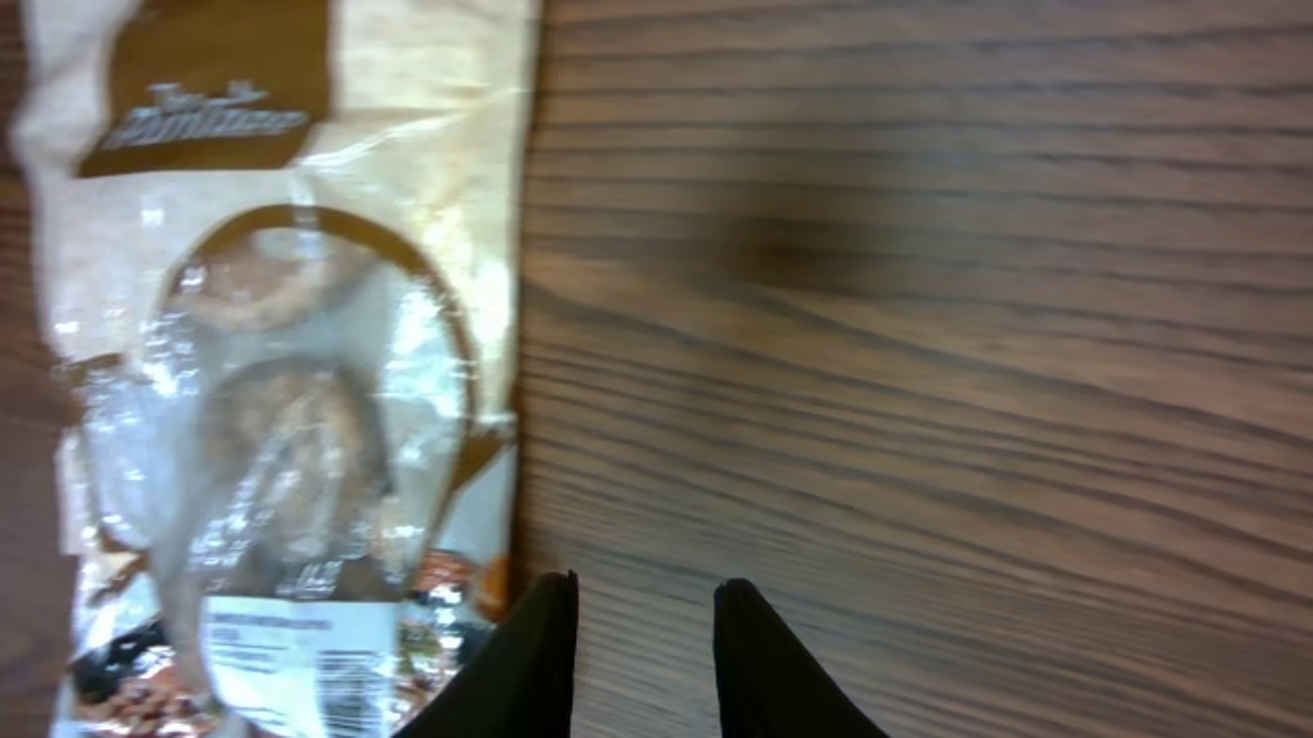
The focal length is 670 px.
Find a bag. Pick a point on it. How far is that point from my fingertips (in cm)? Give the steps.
Where the fingertips would meet: pixel (649, 610), depth ≈ 9.5 cm
Bag: pixel (267, 142), depth ≈ 15.2 cm
Ahead = object depth - fingertip depth = 15.2 - 9.5 = 5.7 cm
Right of the fingertips ≈ -8.8 cm
Down from the fingertips ≈ -8.7 cm
Distance = √(ahead² + right² + down²) = √(5.7² + (-8.8)² + (-8.7)²) = 13.6 cm
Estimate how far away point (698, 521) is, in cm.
16.7
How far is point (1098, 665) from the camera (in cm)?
15.0
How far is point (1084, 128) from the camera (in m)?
0.134
